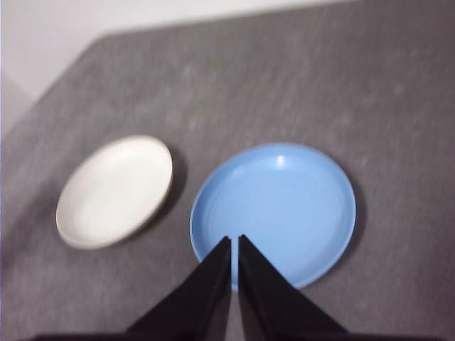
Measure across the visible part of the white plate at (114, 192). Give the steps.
Real size ≈ 19.7 cm
Edge pixels: (65, 241), (163, 143)
Size in pixels = √((163 − 65)² + (241 − 143)²) = 139 px
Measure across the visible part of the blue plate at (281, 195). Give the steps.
Real size ≈ 19.7 cm
Edge pixels: (190, 218), (354, 214)
Size in pixels = √((354 − 190)² + (218 − 214)²) = 164 px
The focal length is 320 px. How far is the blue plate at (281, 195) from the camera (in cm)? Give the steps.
Distance from the camera = focal length × real size ÷ size in pixels = 320 × 19.7 ÷ 164 = 38.4 cm
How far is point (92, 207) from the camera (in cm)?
50.6
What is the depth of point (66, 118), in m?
0.703
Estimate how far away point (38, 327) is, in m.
0.418
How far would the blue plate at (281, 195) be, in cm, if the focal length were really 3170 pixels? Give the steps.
Distance from the camera = focal length × real size ÷ size in pixels = 3170 × 19.7 ÷ 164 = 380.8 cm
